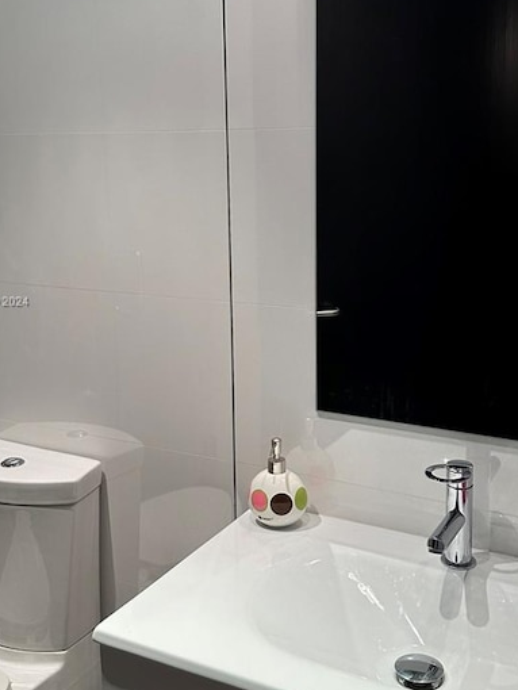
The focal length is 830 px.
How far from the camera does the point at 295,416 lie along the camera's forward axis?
150 centimetres

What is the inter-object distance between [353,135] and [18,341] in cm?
83

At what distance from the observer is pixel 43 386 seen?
172 centimetres

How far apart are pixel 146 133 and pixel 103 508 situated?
2.50 ft

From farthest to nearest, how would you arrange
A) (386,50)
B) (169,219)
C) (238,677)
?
1. (169,219)
2. (386,50)
3. (238,677)

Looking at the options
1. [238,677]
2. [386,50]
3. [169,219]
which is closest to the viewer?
[238,677]

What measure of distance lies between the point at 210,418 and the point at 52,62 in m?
0.74

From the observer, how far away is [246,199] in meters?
1.45

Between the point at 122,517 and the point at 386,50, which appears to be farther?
the point at 122,517

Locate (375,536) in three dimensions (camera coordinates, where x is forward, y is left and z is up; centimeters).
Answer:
(140, -20, -32)

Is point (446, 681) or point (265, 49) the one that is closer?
point (446, 681)

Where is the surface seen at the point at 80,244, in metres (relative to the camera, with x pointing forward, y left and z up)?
(1.63, 0.35, 0.20)

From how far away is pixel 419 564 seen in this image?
1301 mm

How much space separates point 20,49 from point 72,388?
0.67 metres

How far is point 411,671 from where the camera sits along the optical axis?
3.80 ft

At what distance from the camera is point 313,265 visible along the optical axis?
4.65 feet

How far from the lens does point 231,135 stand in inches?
56.7

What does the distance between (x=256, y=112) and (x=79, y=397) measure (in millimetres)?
681

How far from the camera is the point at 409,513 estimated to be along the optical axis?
4.62 ft

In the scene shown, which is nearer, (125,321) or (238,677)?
(238,677)

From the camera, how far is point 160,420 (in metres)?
1.63

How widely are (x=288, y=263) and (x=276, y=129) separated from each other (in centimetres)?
23

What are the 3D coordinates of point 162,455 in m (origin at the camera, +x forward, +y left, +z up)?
(1.64, 0.19, -0.21)
